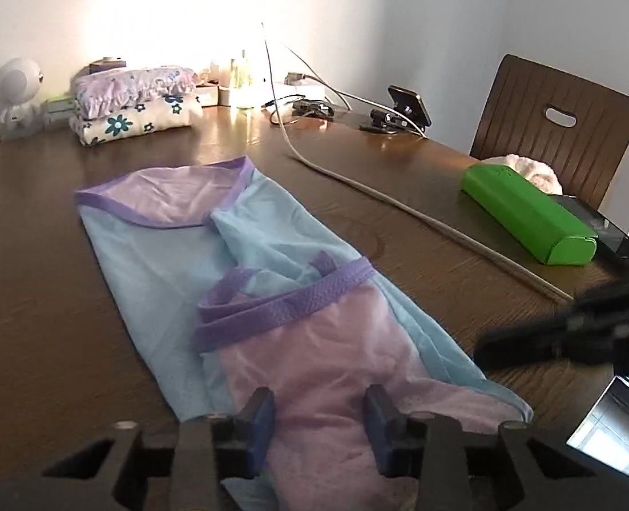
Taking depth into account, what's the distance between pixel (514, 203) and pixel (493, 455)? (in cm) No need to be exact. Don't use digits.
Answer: Thirty-three centimetres.
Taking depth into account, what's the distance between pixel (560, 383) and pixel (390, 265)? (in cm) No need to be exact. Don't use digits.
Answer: Fourteen centimetres.
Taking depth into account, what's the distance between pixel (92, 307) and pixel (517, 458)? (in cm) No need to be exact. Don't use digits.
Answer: Twenty-three centimetres.
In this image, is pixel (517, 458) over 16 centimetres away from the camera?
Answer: No.
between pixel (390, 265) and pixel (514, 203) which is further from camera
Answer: Pixel (514, 203).
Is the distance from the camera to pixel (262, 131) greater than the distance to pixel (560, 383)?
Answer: Yes.
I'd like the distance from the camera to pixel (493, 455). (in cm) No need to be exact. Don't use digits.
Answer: Eight centimetres.
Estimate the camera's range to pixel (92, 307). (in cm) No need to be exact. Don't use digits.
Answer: Twenty-two centimetres.
